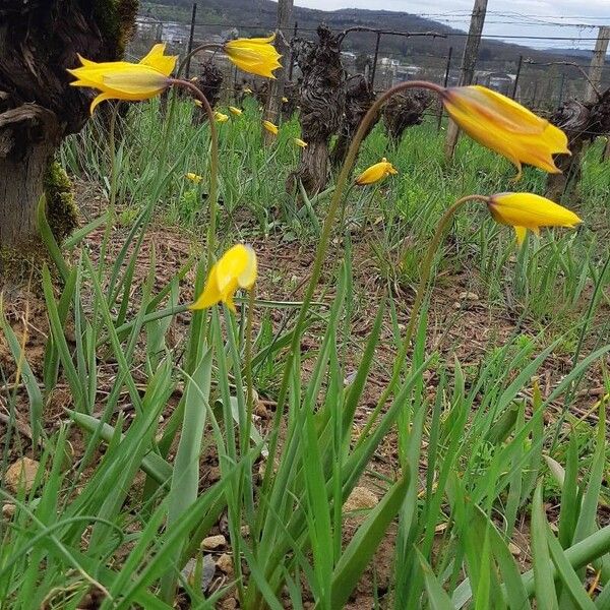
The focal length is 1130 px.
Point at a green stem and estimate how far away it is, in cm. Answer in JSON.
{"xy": [317, 266], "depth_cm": 66.9}
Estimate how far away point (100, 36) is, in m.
0.99
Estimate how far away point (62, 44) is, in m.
0.96
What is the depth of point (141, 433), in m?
0.69
